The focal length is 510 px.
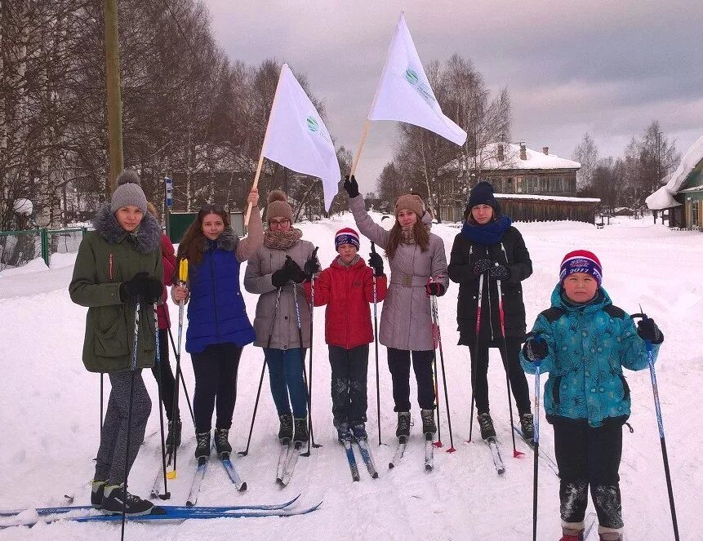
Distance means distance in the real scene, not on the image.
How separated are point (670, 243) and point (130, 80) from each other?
20.3 meters

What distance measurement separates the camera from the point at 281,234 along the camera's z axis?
461 centimetres

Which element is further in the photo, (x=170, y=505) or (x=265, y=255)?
(x=265, y=255)

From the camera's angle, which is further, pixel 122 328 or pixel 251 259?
pixel 251 259

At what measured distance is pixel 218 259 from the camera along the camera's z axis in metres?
4.22

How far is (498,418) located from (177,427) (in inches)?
118

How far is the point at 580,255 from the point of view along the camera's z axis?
2900 millimetres

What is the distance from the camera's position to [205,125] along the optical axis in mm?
26562

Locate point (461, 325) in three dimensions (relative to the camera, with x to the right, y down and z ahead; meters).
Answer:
(0.97, 0.48, 4.53)

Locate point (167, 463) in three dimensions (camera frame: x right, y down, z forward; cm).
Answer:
(-150, 157, 420)

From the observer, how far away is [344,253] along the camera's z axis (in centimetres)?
455

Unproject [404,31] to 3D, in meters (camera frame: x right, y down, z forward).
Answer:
(0.51, -2.32, 4.98)

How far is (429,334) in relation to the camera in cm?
449

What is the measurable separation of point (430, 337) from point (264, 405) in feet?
7.14

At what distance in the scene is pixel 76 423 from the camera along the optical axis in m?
4.89

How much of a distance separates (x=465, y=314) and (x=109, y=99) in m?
7.10

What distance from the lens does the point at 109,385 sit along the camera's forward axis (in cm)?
571

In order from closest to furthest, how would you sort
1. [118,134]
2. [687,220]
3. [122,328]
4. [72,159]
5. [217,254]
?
1. [122,328]
2. [217,254]
3. [118,134]
4. [72,159]
5. [687,220]

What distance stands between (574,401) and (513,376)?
1662 millimetres

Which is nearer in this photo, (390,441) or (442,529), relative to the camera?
(442,529)

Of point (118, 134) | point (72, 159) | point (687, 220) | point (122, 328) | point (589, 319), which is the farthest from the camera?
point (687, 220)

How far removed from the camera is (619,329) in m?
2.80

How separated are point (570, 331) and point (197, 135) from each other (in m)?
26.5
